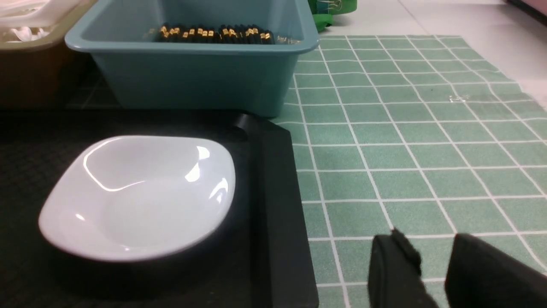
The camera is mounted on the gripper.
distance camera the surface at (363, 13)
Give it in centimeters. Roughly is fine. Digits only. 74
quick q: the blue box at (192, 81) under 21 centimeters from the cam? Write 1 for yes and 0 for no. 0
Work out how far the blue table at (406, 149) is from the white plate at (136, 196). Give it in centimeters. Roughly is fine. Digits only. 26
